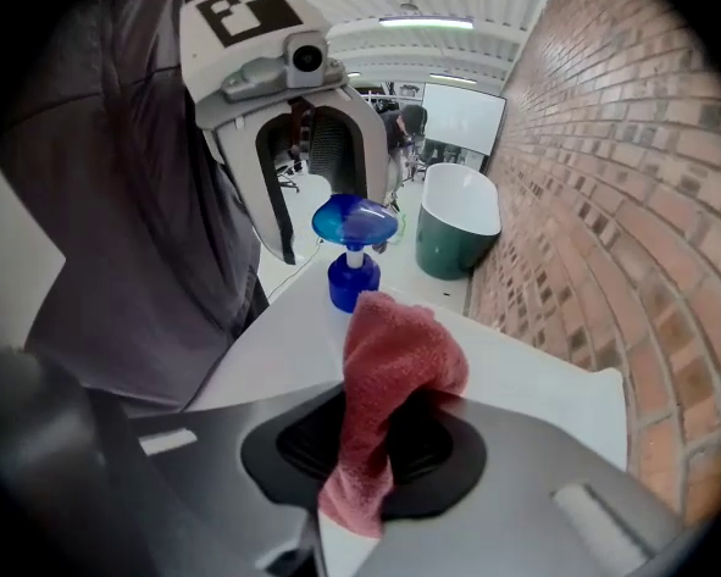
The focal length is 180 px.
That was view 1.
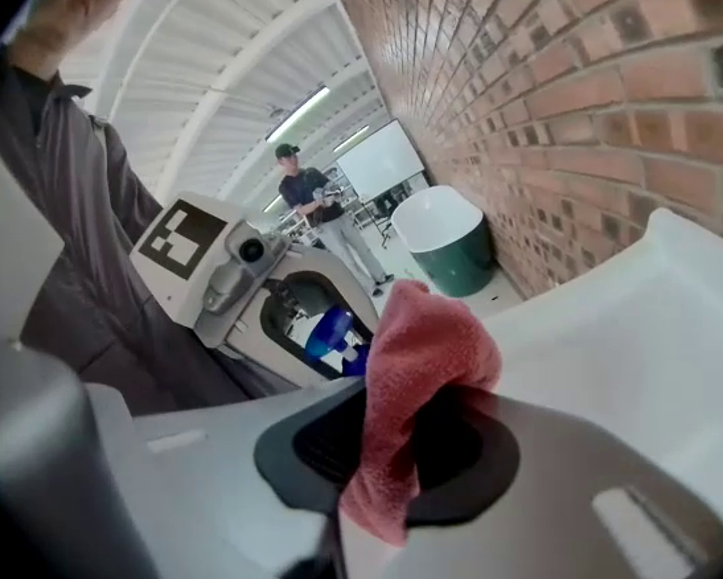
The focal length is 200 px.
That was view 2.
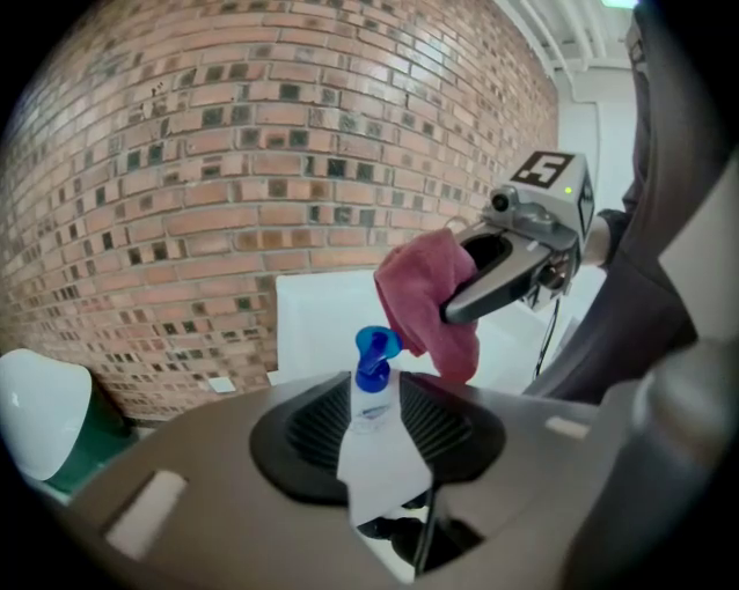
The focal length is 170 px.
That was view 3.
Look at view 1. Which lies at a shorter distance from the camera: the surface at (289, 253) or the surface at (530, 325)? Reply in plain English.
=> Comparing how far the surface at (289, 253) and the surface at (530, 325) are from the camera, the nearer is the surface at (289, 253).
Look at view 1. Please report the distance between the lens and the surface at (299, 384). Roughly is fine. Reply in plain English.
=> The surface at (299, 384) sits 6 in from the camera.
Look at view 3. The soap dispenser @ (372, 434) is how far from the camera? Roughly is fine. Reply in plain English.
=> The camera sees the soap dispenser @ (372, 434) at a depth of 7 in.
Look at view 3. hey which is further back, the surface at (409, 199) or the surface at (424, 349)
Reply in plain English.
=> Given the surface at (409, 199) and the surface at (424, 349), the farther one from the lens is the surface at (409, 199).
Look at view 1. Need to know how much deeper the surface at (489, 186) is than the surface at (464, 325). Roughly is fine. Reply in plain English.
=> The range offset of the surface at (489, 186) beyond the surface at (464, 325) is 46 in.
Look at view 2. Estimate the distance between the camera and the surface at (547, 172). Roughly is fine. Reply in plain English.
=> Looking through the camera, the surface at (547, 172) is about 12 in away.
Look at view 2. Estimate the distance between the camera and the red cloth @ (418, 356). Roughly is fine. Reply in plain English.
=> The photo places the red cloth @ (418, 356) at a depth of 3 in.
